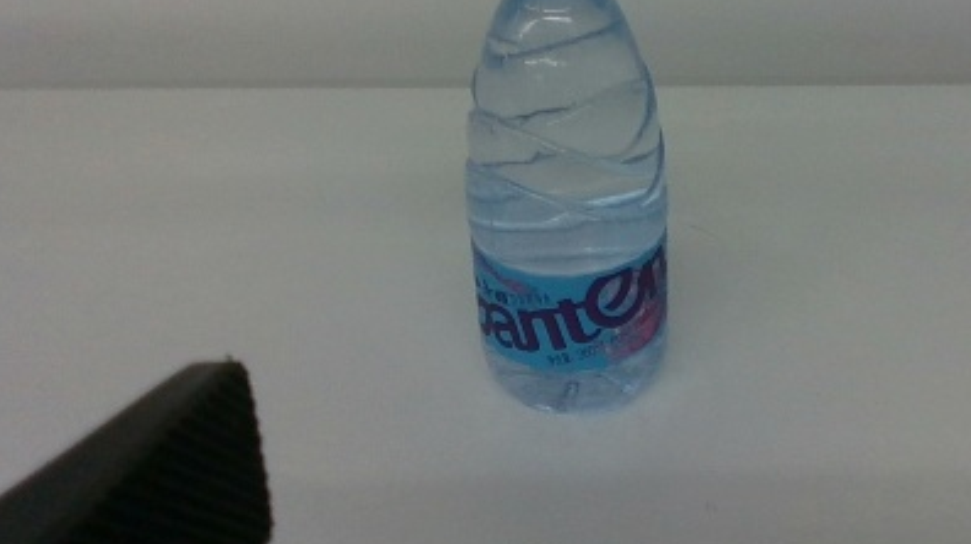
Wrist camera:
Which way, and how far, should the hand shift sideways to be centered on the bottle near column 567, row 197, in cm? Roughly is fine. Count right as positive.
-2
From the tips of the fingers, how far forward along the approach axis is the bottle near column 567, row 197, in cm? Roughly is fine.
19
